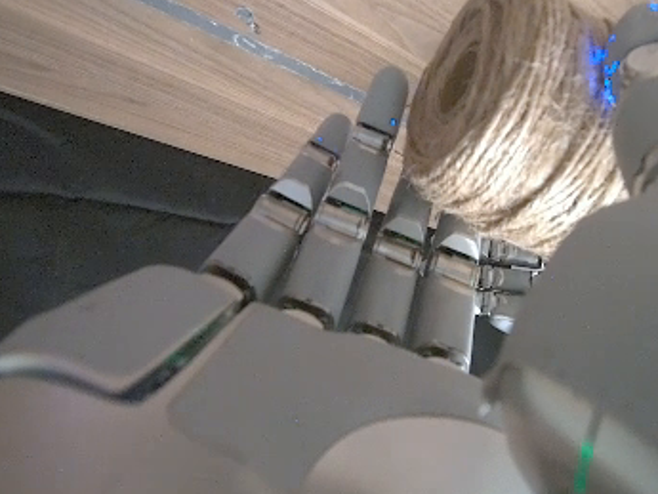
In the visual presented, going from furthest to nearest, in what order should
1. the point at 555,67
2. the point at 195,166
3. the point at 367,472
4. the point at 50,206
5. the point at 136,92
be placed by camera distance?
1. the point at 195,166
2. the point at 50,206
3. the point at 136,92
4. the point at 555,67
5. the point at 367,472

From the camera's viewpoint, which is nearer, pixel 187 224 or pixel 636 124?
pixel 636 124

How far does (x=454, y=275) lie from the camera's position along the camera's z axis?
0.115 meters

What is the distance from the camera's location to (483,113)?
3.87 inches

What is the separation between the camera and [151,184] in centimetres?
56.3

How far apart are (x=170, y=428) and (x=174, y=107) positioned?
476 millimetres

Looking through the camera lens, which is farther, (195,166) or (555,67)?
(195,166)

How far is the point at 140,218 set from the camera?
21.80 inches

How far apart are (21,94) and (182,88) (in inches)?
7.60

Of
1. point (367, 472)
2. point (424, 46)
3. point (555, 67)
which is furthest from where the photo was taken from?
point (424, 46)

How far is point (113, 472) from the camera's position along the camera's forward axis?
0.175 ft

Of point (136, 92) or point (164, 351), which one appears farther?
point (136, 92)

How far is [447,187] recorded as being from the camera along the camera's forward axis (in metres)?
0.111

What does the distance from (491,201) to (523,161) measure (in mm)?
13

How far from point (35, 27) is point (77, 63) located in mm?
43

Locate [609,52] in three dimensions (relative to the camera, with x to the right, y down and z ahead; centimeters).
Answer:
(6.8, -4.4, 9.1)

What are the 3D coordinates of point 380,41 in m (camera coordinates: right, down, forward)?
(0.042, -0.148, 0.323)

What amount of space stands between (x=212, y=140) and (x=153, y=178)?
0.087 meters

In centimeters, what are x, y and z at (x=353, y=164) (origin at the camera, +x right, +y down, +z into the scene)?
(0.8, -2.2, 12.3)

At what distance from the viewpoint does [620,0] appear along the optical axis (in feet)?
0.802

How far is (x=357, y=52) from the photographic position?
34.2 cm

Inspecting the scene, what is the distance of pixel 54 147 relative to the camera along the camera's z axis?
530 mm

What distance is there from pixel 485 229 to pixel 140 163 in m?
0.528
